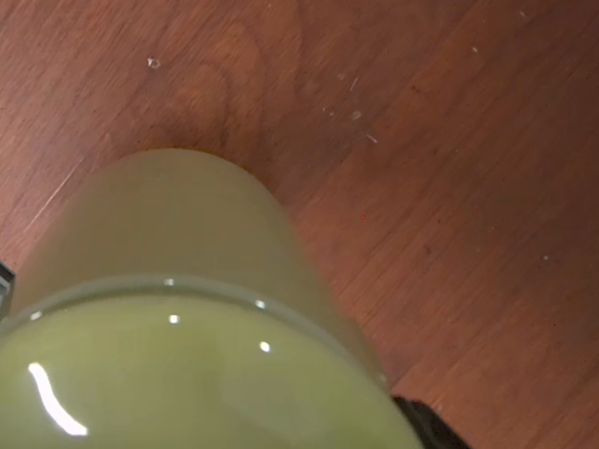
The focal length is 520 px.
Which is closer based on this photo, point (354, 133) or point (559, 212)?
point (354, 133)

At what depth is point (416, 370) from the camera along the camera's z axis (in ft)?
0.718

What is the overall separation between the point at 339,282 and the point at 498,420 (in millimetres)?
80

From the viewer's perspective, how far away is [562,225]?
217 mm

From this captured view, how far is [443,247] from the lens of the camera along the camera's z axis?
208mm

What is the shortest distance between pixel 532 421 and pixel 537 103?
0.112 meters

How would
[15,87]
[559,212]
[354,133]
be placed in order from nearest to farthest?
[15,87] → [354,133] → [559,212]

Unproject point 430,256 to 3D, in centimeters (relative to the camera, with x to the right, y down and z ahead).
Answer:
(4.4, 0.9, 20.8)

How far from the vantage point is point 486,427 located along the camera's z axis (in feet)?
0.760

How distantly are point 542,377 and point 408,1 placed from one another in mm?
139

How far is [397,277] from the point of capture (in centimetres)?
20.7

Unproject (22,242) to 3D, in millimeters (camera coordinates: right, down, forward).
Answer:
(-97, 7, 169)

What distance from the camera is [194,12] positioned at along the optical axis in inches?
6.47

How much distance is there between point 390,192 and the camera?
7.80 inches

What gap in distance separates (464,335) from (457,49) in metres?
0.097

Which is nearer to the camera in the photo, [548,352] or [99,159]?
[99,159]

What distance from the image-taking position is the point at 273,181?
18.7 cm

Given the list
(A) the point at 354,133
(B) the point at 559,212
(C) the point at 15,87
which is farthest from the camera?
(B) the point at 559,212

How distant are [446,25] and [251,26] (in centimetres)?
6.6

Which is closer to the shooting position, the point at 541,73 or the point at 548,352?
the point at 541,73

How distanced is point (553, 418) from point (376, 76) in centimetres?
14.0

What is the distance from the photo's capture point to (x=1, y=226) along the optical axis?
16.7 centimetres

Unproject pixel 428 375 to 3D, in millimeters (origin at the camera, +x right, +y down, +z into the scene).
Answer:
(44, 50, 220)
